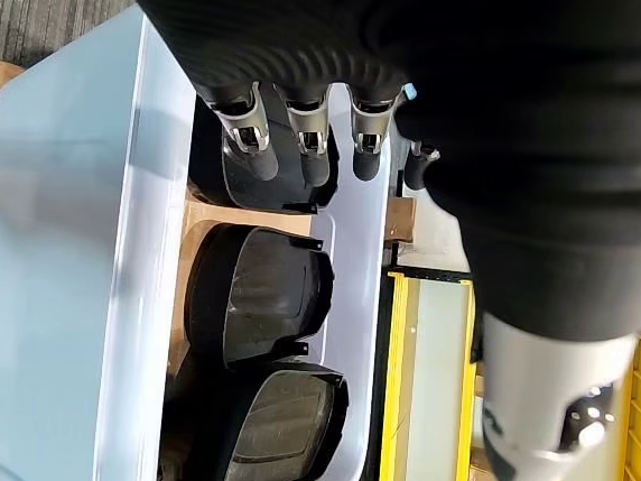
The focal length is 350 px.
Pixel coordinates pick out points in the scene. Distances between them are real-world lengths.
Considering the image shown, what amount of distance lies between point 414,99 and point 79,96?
0.843ft

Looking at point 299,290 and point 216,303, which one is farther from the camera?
point 299,290

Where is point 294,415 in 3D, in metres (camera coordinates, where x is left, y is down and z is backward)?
(0.030, 0.201, -0.397)

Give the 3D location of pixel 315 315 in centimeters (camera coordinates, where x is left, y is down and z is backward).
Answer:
(0.7, 10.7, -49.2)

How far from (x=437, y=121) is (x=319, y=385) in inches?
17.09

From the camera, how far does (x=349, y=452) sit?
495 mm

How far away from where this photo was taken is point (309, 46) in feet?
0.252

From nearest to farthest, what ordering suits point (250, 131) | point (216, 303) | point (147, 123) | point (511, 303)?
point (511, 303), point (250, 131), point (147, 123), point (216, 303)

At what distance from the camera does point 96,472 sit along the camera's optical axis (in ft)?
0.637

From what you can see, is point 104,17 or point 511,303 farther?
point 104,17

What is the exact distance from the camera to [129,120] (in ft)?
0.665

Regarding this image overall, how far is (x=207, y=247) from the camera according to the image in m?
0.310

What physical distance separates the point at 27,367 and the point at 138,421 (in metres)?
0.124

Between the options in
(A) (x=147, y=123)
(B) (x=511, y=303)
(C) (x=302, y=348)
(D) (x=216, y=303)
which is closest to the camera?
(B) (x=511, y=303)

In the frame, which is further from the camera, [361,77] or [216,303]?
[216,303]

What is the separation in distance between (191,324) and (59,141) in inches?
6.27

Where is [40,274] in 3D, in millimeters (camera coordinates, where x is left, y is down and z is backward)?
(194, 24, -252)

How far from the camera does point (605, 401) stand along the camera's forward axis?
0.058 meters

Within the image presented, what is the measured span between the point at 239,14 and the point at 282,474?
0.435m

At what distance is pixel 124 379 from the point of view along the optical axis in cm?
19.3

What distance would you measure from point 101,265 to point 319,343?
37.2cm

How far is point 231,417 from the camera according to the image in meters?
0.283

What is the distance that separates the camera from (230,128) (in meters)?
0.141
